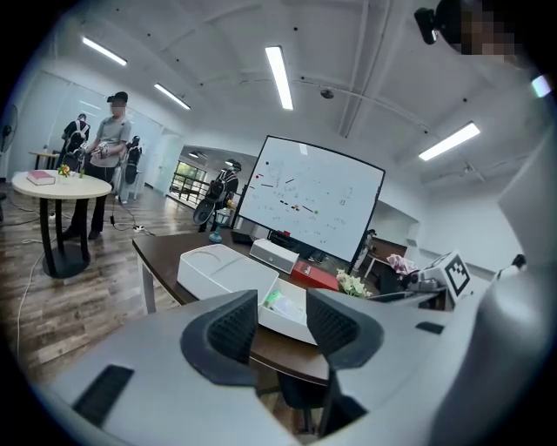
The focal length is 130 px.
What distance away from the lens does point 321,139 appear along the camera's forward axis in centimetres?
300.1

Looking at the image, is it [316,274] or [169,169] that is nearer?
[316,274]

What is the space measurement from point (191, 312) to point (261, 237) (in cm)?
336.4

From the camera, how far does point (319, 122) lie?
2.937 m

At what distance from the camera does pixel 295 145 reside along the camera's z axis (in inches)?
45.33

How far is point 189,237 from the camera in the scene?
1.952 ft

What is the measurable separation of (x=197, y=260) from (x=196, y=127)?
6.040m

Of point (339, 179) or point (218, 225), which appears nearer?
point (218, 225)

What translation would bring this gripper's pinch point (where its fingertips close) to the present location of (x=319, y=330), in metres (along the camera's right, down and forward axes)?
(0.024, 0.031, -0.025)

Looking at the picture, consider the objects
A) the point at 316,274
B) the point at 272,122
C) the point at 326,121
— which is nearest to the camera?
the point at 316,274

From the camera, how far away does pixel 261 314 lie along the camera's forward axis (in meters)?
0.274

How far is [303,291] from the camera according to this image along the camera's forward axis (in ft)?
1.368

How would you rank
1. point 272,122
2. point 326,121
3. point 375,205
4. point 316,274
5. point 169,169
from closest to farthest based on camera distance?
1. point 316,274
2. point 375,205
3. point 326,121
4. point 272,122
5. point 169,169

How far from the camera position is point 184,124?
11.289 ft

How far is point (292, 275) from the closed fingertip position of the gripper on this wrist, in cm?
56.7

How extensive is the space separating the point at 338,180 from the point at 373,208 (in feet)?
1.297

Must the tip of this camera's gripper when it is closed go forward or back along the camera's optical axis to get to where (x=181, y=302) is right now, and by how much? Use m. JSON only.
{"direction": "forward", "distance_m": 0.156}

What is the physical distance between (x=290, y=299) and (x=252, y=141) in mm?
4117

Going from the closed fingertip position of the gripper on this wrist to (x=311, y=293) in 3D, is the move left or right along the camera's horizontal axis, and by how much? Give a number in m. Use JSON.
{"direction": "right", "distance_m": 0.019}

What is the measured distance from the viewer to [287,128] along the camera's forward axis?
315.8 cm

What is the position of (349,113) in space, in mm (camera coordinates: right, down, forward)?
(1485, -2362, 2083)

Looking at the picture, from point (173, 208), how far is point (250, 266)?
13.821 feet

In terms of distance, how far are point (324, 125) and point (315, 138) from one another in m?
0.500

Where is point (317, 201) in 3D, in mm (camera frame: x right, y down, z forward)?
(332, -203, 1114)

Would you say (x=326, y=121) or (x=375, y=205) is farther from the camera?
(x=326, y=121)

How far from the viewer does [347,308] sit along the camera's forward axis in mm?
69

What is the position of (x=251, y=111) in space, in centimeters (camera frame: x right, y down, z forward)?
(-88.9, -356.9, 329.2)
